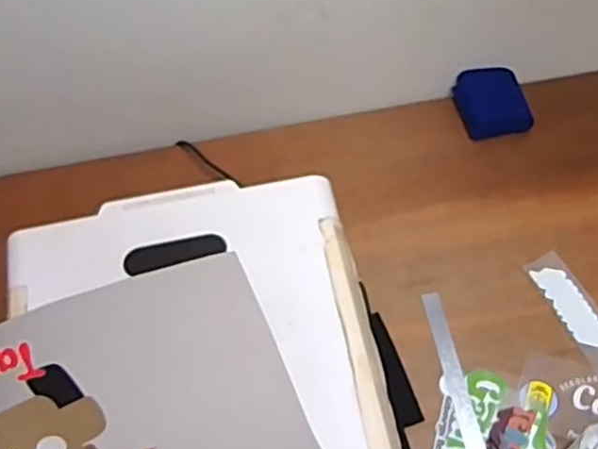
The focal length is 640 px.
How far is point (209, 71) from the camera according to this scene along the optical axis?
106.2 cm

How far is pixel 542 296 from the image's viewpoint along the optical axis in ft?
2.998

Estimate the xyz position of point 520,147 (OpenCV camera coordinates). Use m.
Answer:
(0.368, -0.124, 1.058)

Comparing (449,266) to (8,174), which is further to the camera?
(8,174)

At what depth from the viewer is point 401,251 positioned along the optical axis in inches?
38.14

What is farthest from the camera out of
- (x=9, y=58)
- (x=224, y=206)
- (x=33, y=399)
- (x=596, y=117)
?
(x=596, y=117)

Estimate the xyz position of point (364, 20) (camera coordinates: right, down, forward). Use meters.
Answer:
(0.106, -0.314, 1.042)

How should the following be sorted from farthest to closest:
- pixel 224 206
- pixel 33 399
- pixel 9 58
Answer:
pixel 9 58, pixel 224 206, pixel 33 399

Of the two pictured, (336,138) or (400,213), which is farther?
(336,138)

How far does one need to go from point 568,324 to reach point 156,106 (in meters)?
0.722

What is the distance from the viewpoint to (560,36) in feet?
3.568

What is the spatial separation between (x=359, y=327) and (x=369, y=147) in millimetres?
454

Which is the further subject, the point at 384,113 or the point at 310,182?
the point at 384,113

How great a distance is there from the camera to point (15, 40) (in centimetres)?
92.0

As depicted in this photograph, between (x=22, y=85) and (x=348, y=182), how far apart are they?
1.637ft

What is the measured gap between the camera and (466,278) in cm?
93.8

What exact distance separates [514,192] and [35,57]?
728 mm

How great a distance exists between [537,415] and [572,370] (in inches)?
3.45

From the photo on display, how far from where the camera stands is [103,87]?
1.030m

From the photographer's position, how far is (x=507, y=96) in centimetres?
106.2

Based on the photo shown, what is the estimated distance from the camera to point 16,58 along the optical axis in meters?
0.938

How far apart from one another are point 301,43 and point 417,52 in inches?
7.65

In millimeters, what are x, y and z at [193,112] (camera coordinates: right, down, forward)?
(-169, -179, 1103)
